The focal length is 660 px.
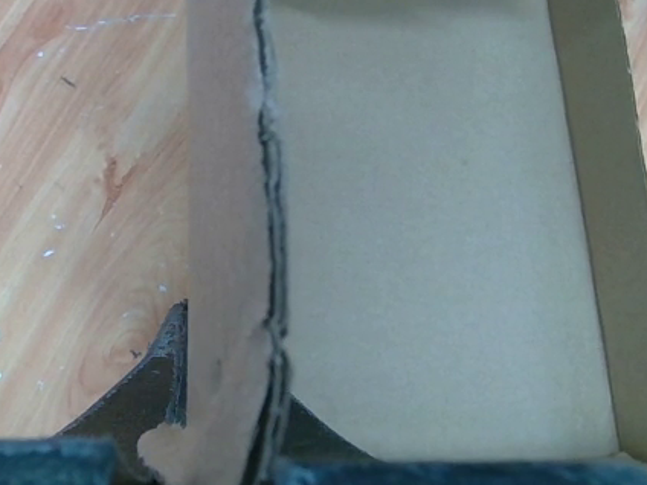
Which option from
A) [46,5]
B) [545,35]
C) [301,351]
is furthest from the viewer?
[545,35]

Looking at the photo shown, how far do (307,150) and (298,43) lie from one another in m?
0.045

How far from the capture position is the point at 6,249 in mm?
234

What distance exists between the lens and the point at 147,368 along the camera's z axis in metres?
0.100

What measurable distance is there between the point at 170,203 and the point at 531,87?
5.85 inches

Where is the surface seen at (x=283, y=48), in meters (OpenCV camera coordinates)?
(-0.016, -0.076, 0.259)

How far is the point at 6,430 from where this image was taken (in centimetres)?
22.1

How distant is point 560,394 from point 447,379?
40 millimetres

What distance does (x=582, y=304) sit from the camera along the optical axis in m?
0.256

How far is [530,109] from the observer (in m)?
0.272

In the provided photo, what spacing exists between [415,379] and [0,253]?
15.8 cm

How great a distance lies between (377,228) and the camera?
246 mm

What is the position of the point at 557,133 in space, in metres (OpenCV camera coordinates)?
(0.088, -0.042, 0.272)

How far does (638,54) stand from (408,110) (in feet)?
0.335

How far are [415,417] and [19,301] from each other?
0.486ft

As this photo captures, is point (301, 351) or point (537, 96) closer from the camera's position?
point (301, 351)

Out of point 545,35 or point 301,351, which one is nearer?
point 301,351

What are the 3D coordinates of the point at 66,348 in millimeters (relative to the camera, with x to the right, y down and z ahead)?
(-94, 39, 230)

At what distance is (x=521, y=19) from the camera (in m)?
0.282

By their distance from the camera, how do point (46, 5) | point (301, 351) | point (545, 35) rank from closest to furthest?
point (301, 351) → point (46, 5) → point (545, 35)

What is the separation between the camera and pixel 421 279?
0.803 ft

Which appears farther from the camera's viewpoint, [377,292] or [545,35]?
[545,35]

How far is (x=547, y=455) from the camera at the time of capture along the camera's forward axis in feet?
0.788
